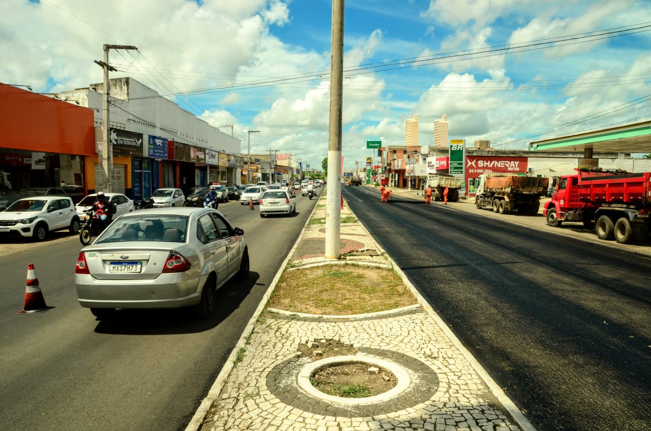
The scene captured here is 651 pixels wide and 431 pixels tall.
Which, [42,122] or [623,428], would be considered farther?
[42,122]

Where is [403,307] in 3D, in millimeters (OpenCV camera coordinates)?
(1232, 1449, 6793)

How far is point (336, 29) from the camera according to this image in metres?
10.3

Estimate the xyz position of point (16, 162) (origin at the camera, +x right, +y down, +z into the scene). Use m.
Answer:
(-15.43, -2.62, 21.44)

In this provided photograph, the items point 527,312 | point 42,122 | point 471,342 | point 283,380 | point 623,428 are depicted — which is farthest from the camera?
point 42,122

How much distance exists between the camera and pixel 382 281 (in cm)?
855

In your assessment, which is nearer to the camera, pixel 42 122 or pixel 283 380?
pixel 283 380

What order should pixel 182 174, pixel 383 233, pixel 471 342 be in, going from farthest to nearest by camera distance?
pixel 182 174, pixel 383 233, pixel 471 342

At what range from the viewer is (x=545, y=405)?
3895 mm

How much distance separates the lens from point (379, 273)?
30.7ft

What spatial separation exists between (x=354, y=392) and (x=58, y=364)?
11.0ft

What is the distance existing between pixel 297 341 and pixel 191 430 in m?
2.08

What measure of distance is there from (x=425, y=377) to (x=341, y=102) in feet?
25.0

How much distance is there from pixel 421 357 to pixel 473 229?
1545 cm

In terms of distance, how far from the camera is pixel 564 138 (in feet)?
81.8

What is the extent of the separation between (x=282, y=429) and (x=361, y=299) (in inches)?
157

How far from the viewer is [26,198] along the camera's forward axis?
15578 millimetres

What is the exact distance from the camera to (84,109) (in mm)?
26094

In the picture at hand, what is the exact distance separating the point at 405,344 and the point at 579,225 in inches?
856

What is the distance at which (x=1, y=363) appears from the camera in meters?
4.84

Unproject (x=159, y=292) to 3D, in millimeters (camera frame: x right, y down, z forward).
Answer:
(-2192, 1021, 5668)

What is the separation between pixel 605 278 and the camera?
945cm
